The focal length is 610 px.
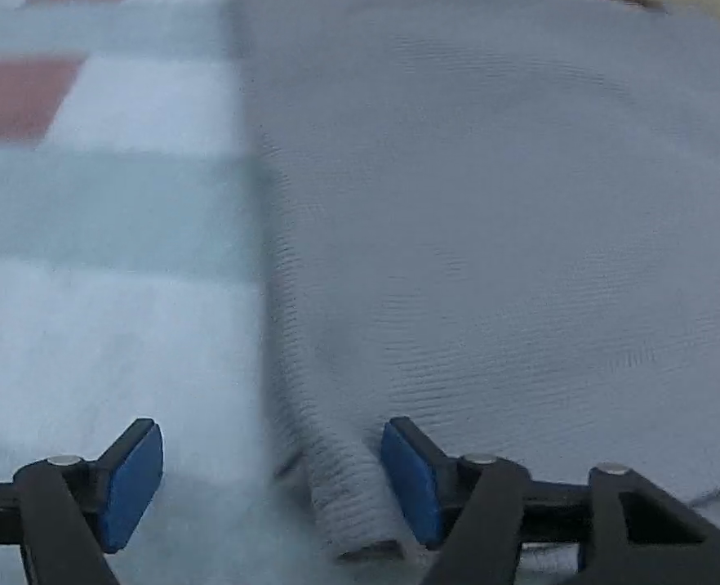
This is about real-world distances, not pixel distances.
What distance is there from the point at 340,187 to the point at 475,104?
3.43 inches

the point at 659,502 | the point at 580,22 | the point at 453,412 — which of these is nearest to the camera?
the point at 659,502

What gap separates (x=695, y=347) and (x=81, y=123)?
0.270 meters

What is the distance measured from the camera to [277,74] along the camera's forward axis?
263 mm

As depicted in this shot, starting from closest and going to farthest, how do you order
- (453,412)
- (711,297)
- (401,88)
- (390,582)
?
1. (390,582)
2. (453,412)
3. (711,297)
4. (401,88)

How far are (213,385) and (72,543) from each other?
0.372ft

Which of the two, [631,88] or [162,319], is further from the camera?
[631,88]

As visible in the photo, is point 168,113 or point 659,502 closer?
point 659,502

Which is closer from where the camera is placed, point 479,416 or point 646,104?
point 479,416

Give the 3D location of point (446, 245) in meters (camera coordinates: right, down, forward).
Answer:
(0.031, -0.016, 0.213)

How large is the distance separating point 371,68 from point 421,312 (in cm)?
13.1

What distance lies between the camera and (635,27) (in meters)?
0.358

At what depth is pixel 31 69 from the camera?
0.864ft

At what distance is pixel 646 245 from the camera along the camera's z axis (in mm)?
234

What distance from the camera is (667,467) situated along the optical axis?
0.168 meters

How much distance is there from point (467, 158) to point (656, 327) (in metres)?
0.100

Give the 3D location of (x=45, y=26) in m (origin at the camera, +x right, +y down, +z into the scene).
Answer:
(-0.173, -0.153, 0.288)

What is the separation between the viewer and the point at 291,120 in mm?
242

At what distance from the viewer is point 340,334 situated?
18.3 centimetres

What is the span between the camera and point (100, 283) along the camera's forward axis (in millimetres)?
197

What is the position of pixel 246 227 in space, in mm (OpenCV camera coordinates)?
(-41, -24, 220)

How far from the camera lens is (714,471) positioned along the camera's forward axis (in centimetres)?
17.0

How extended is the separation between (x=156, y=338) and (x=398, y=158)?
0.114 meters
